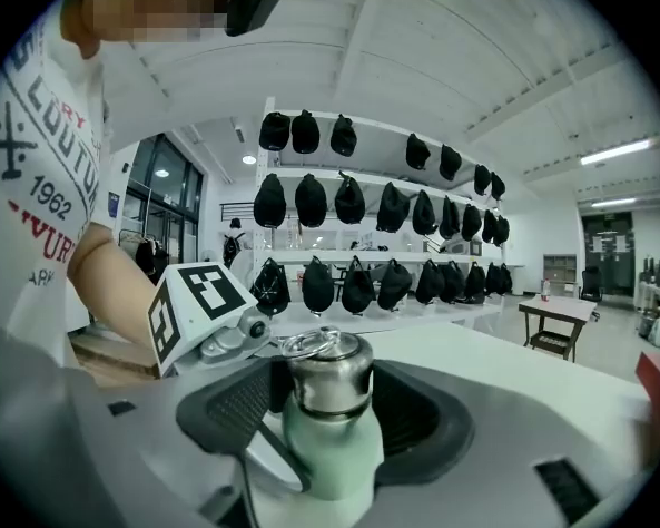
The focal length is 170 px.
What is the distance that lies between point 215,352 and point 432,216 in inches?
41.88

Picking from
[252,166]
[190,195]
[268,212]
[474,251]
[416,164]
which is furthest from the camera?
[252,166]

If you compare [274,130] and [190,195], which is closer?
[274,130]

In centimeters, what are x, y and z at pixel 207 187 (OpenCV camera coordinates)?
(-426.1, -276.3, 488.4)

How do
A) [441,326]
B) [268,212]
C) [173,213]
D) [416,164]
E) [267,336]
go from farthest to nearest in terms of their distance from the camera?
[173,213] > [416,164] > [268,212] > [441,326] > [267,336]

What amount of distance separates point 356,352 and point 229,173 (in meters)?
7.46

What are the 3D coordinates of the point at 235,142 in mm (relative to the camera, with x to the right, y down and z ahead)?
(-2677, -3583, 3924)

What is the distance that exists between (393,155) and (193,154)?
5.65 meters

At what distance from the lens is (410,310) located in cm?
104.6

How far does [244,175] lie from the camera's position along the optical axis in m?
5.80

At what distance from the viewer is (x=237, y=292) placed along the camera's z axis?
149mm

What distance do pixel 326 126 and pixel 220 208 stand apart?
656.3cm

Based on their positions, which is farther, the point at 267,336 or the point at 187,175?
the point at 187,175

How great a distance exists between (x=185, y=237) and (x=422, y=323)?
6.29 meters

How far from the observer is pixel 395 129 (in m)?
0.90

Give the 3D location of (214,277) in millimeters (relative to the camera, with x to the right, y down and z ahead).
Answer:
(-106, 12, 135)

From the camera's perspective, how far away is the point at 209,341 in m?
0.10

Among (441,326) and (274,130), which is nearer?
(441,326)

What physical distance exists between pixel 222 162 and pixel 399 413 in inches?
272.22

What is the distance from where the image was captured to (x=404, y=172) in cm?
140.7

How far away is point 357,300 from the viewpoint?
2.446ft

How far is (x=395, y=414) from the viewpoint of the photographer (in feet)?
0.23

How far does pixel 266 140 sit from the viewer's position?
706 mm
